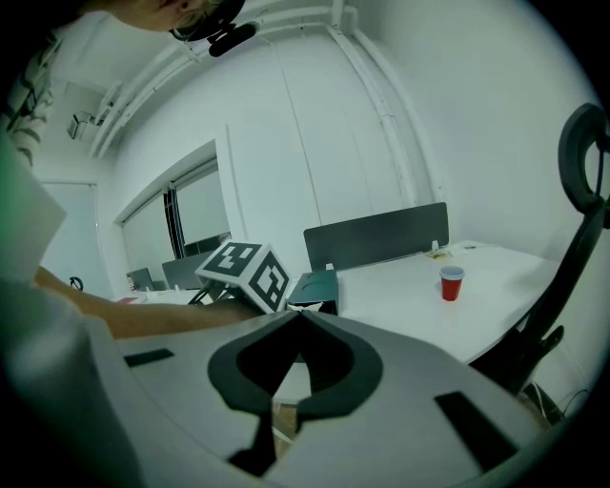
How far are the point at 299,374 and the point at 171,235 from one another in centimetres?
160.1

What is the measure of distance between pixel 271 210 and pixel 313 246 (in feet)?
1.112

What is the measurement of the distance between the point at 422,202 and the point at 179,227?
1.961 m

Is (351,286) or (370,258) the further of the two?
(370,258)

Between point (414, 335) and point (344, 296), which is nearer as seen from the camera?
point (414, 335)

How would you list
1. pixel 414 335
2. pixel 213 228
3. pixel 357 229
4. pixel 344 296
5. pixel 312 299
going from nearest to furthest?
pixel 414 335 → pixel 312 299 → pixel 344 296 → pixel 357 229 → pixel 213 228

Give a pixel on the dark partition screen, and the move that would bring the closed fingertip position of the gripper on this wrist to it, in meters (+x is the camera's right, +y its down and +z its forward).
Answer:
(376, 236), offset (0.369, -0.076, 0.576)

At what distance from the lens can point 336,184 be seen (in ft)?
2.553

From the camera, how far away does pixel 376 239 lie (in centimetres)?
68.5

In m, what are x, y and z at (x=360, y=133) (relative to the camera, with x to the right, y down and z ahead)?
(0.341, -0.649, 0.720)

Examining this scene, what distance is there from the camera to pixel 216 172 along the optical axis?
1.009 m

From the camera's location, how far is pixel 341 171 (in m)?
0.765

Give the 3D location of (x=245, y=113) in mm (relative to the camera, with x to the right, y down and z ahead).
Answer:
(-407, -884, 764)

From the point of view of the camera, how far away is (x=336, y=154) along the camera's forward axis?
29.68 inches

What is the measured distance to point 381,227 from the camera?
671mm

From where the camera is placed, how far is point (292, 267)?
0.866 meters

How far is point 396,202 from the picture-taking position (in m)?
0.757

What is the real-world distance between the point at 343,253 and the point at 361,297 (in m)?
0.286
